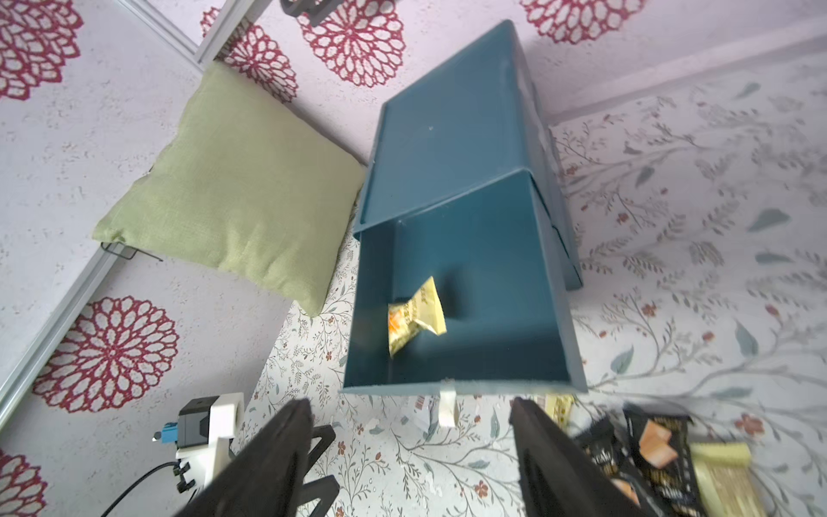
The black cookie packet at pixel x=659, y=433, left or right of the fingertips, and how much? 21.8 centimeters to the right
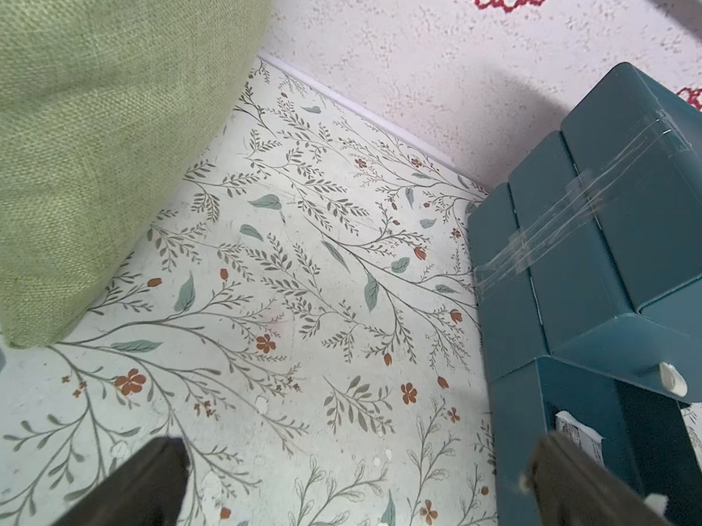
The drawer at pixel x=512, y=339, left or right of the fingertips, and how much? 13.5 centimeters to the right
